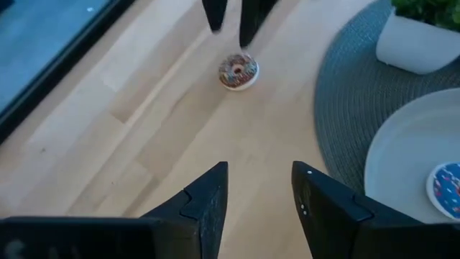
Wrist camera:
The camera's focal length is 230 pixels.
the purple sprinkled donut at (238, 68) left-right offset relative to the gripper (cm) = 0.3 to the left
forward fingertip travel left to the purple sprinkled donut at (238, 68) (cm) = 19.7
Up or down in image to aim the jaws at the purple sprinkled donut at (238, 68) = up
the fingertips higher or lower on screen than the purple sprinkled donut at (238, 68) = lower
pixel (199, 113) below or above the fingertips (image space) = above
